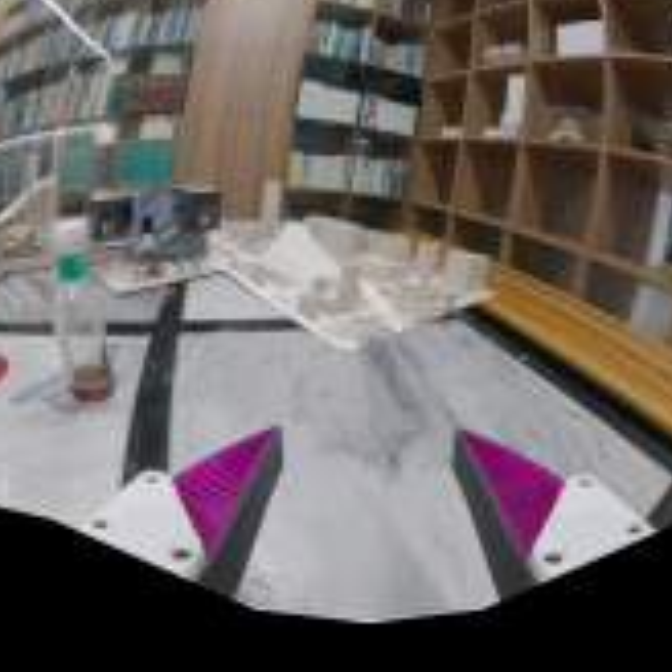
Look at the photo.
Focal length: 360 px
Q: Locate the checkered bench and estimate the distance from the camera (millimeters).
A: not in this picture
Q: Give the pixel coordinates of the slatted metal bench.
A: not in the image
Q: Give the pixel coordinates of the marble-patterned table.
A: (362, 415)
